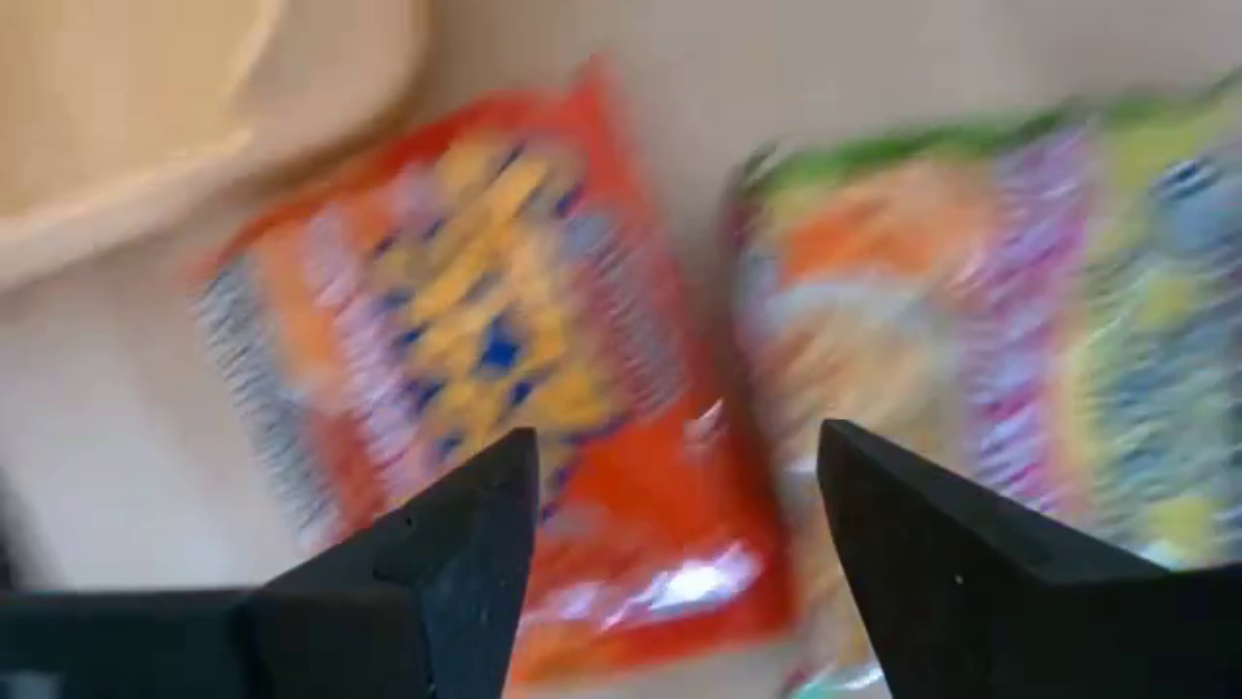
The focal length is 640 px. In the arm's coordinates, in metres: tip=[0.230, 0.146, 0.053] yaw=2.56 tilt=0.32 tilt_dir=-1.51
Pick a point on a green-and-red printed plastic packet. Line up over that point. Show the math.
Green-and-red printed plastic packet: pixel (1012, 369)
Where the gripper would land: (698, 414)
Offset right in the picture: about 0.065 m
Offset up in the picture: about 0.013 m
Picture right, in the arm's axes = (cos(yaw), sin(yaw)) = (cos(2.56), sin(2.56)) = (-0.836, 0.549)
Picture up, in the arm's axes = (-sin(yaw), cos(yaw)) = (-0.549, -0.836)
Move = offset right * picture right + offset up * picture up = 0.065 * (-0.836, 0.549) + 0.013 * (-0.549, -0.836) = (-0.061, 0.025) m
Goal = tip + move = (0.230, 0.146) + (-0.061, 0.025) = (0.169, 0.171) m
Distance to move = sqrt((-0.061)^2 + 0.025^2) = 0.066 m
Lined up to begin with (within 0.02 m)? 0.066 >= 0.02, so no
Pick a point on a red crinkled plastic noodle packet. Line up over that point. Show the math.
Red crinkled plastic noodle packet: pixel (505, 369)
Where the gripper would land: (698, 414)
Offset right in the picture: about -0.043 m
Offset up in the picture: about 0.010 m
Picture right, in the arm's axes = (cos(yaw), sin(yaw)) = (cos(2.56), sin(2.56)) = (-0.836, 0.549)
Picture up, in the arm's axes = (-sin(yaw), cos(yaw)) = (-0.549, -0.836)
Move = offset right * picture right + offset up * picture up = -0.043 * (-0.836, 0.549) + 0.010 * (-0.549, -0.836) = (0.030, -0.032) m
Goal = tip + move = (0.230, 0.146) + (0.030, -0.032) = (0.260, 0.114) m
Distance to move = sqrt(0.030^2 + (-0.032)^2) = 0.044 m
Lined up to begin with (within 0.02 m)? 0.044 >= 0.02, so no
